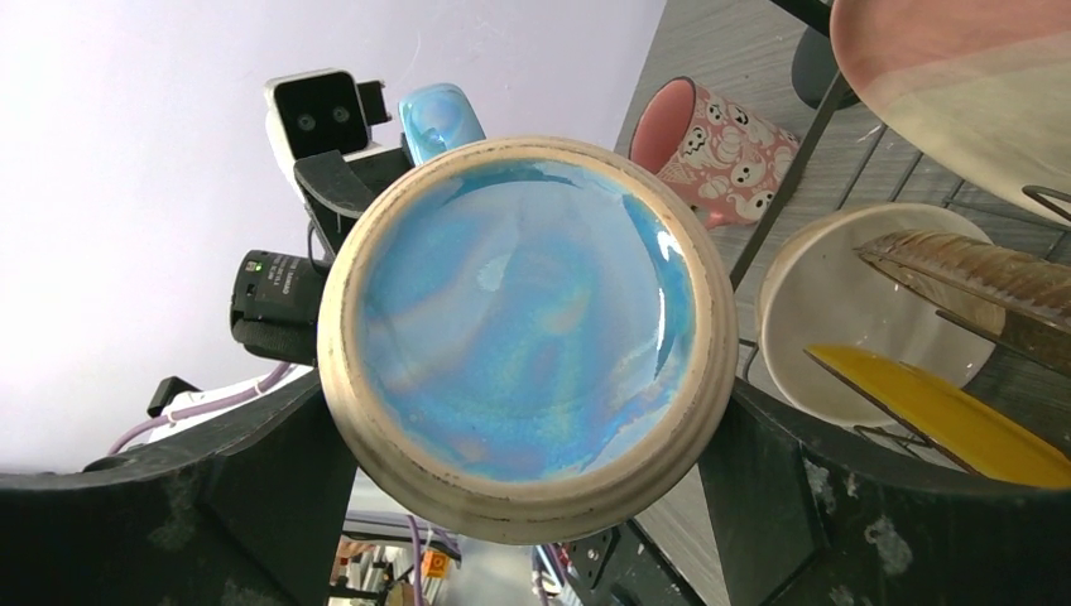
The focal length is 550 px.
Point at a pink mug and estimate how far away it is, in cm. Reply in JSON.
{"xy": [719, 154], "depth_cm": 41.5}
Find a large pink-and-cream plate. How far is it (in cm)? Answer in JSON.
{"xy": [954, 66], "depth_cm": 20.4}
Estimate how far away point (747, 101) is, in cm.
53.6
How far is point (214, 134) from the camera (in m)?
0.687
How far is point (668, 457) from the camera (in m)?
0.095
